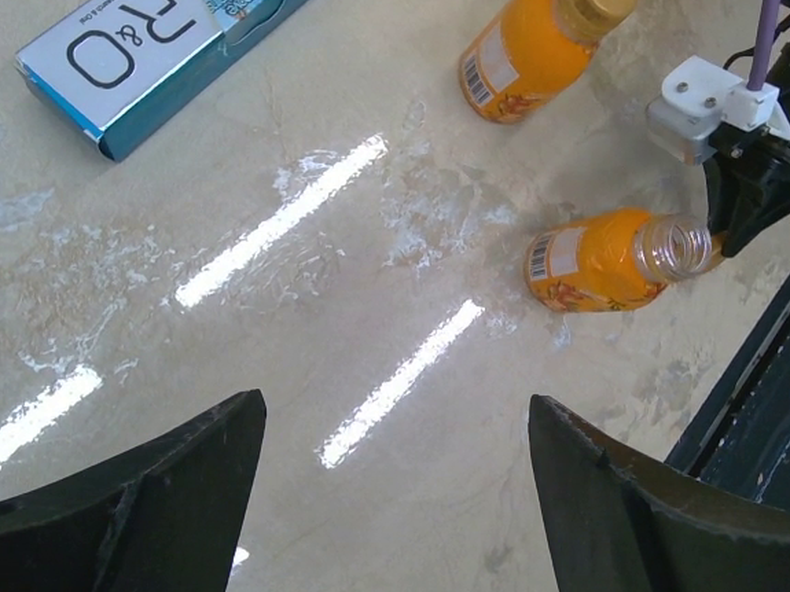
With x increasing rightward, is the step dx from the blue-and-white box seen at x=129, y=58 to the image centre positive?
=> yes
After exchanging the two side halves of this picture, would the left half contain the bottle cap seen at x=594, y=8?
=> yes
